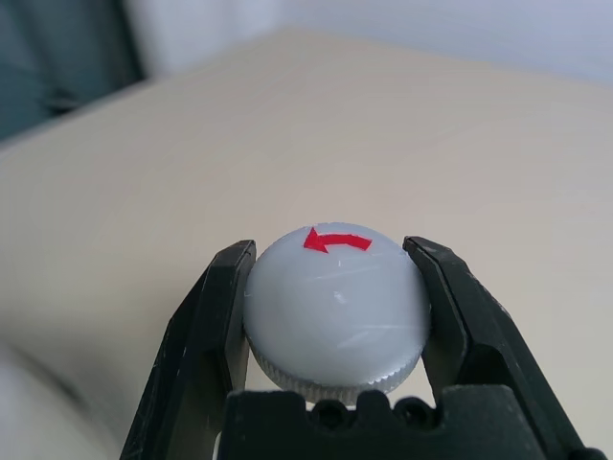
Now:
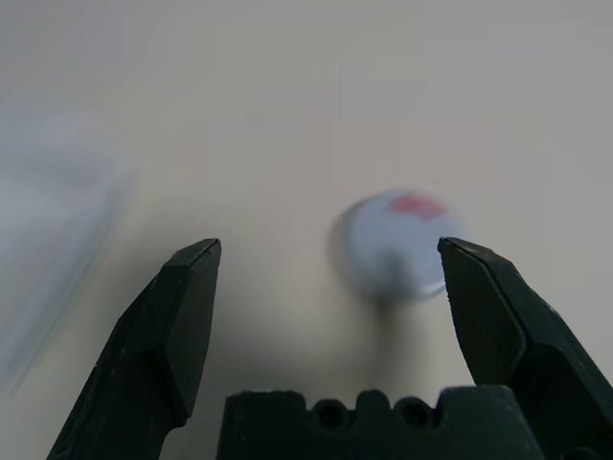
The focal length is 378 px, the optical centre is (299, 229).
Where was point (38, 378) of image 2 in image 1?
out of view
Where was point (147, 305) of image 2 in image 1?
on the gripper
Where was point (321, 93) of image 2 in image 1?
out of view
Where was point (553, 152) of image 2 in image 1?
out of view
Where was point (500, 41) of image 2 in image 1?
out of view
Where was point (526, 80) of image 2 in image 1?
out of view
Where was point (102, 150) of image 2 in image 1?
out of view
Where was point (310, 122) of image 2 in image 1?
out of view
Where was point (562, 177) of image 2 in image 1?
out of view
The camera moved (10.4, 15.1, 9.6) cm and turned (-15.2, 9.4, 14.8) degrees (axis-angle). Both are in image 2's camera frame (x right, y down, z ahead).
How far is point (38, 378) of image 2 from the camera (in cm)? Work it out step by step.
In image 1: out of view, so can't triangulate
Depth by eye ≈ 13.9 cm
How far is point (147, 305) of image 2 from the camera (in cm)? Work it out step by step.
In image 1: it moves with the camera, so can't triangulate
Depth by eye ≈ 8.8 cm
